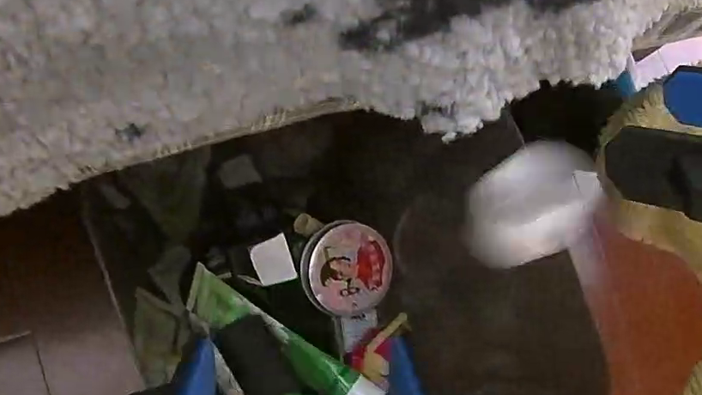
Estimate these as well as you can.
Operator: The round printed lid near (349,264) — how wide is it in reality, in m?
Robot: about 0.066 m
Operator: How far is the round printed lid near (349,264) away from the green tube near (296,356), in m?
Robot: about 0.074 m
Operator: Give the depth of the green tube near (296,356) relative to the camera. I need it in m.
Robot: about 0.354 m
